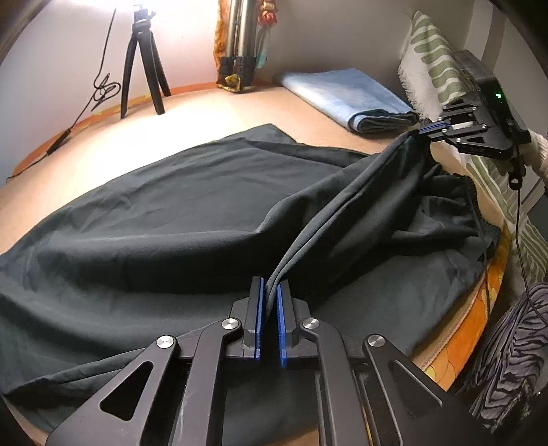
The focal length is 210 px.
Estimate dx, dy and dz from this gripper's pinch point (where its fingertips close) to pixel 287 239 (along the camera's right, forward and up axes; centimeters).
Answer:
(1.2, 1.7, 2.7)

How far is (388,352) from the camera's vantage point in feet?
0.185

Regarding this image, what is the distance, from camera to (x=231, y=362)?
6.3cm

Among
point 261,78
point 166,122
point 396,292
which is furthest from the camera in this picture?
point 261,78

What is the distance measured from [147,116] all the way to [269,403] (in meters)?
0.411

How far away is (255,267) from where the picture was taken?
13.9cm

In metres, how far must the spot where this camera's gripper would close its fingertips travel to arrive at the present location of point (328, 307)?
0.044

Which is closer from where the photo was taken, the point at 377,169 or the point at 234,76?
the point at 377,169

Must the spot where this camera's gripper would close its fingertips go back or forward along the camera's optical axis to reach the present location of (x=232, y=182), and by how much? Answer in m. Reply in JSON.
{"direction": "forward", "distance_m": 0.055}

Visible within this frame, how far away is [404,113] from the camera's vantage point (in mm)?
314

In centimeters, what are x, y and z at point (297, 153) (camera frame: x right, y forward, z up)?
(2.8, 21.5, 8.0)

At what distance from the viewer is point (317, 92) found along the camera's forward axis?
336 millimetres

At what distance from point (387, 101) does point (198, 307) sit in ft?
1.612

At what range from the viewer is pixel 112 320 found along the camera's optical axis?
0.110 metres

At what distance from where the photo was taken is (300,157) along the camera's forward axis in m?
0.213

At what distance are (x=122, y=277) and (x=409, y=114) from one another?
514mm

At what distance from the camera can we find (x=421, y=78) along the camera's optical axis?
39.0cm

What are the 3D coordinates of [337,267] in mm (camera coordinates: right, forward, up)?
(46, 140, -27)

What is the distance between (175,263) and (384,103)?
46.3 cm

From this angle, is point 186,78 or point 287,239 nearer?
point 287,239

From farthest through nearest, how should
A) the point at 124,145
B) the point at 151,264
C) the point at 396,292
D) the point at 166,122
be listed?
the point at 166,122
the point at 124,145
the point at 396,292
the point at 151,264

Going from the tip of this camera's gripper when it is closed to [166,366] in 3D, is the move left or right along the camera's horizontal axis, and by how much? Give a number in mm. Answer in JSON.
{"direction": "left", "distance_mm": 33}

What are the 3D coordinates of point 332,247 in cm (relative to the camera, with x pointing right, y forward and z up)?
(4.1, 13.5, -1.2)

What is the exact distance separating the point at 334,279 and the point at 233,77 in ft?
1.283

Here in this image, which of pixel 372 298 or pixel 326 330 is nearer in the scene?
pixel 326 330

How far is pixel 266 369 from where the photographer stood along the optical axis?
106mm

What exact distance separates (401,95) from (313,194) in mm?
676
